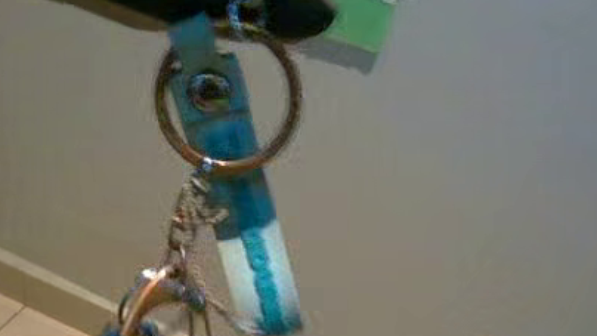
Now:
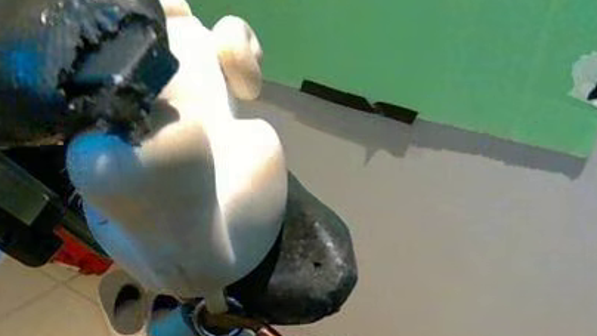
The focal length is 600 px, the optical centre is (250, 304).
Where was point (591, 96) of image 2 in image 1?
out of view
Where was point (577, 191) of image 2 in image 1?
[368, 86]
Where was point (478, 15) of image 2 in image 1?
out of view
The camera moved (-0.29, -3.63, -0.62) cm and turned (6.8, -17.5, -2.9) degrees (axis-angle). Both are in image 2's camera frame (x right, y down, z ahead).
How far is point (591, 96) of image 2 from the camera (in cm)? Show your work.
Same point in image 1: out of view, so can't triangulate
Depth by eye: about 57.9 cm
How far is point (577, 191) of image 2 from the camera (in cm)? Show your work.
Same point in image 1: (368, 86)
Lens distortion: small
Corrected for the turn = (368, 86) rotated by (-6.8, 17.5, 2.9) degrees = (579, 155)
Shift in y = 155 - 191 = -36 px
Pixels from centre = 155 - 304 = -149 px
Depth = (focal length * move down - pixels from centre * move ahead) / shift = (600 * (-3.63) - (-149) * (-0.62)) / (-36) = (-2178 - 92.38) / (-36) = -2270.38 / (-36) = 63.1 cm
